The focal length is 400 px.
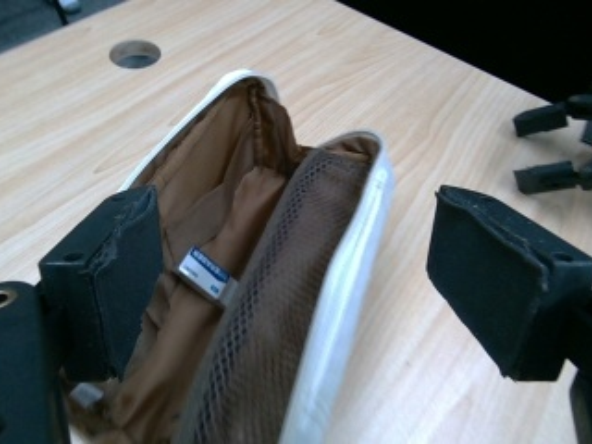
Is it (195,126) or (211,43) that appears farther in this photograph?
(211,43)

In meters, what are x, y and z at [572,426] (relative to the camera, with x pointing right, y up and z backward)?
(0.163, -0.121, -0.248)

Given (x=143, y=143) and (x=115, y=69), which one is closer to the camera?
(x=143, y=143)

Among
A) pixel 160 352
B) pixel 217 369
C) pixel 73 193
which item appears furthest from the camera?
pixel 73 193

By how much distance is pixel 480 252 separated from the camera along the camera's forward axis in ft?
0.29

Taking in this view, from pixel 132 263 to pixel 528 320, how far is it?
0.08m

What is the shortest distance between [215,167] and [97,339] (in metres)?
0.18

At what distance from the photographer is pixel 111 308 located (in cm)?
7.4

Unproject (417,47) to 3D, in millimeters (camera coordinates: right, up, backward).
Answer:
(138, 201, -471)

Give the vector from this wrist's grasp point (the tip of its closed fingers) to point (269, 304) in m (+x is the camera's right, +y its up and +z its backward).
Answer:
(-0.011, -0.045, -0.090)

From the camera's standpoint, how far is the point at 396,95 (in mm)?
412

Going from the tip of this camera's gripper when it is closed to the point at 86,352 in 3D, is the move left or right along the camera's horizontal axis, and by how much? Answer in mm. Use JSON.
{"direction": "left", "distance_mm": 37}

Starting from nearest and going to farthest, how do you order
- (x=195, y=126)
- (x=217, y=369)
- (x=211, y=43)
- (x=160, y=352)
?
(x=217, y=369)
(x=195, y=126)
(x=160, y=352)
(x=211, y=43)

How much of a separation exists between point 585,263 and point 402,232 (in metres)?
0.24

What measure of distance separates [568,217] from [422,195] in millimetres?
125

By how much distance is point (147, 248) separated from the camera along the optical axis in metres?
0.09

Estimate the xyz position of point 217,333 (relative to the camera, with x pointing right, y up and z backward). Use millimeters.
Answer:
(-38, -54, -190)

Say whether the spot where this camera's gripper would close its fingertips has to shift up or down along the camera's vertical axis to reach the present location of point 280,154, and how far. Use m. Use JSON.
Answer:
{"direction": "up", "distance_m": 0.046}

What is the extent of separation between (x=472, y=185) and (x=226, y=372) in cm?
27.4

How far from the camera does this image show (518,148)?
1.286ft

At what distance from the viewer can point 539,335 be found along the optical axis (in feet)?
0.25

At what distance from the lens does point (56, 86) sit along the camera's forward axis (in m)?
0.35

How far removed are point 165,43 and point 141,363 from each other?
0.33 m

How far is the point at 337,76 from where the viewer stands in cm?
41.6

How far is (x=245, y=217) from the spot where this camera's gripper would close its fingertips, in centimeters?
18.8

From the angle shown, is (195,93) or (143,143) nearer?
(143,143)

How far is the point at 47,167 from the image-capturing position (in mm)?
295
